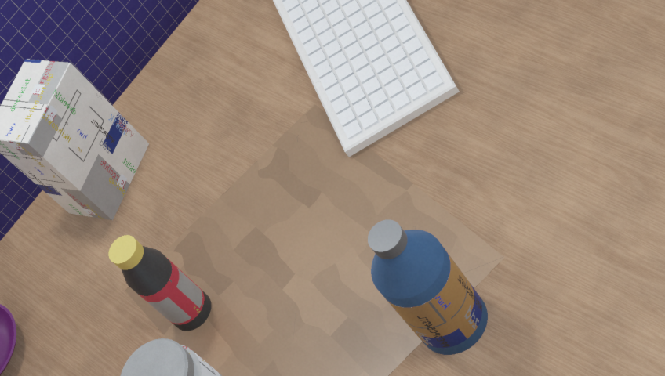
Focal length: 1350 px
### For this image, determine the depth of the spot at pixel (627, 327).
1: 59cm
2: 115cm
2

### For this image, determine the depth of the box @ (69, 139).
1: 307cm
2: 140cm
2

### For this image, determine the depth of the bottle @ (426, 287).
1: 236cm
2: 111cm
2

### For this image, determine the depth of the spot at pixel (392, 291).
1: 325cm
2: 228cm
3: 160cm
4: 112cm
4

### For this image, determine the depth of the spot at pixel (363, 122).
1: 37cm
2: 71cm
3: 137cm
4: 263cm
3

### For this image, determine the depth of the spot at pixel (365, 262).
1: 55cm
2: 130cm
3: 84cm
2

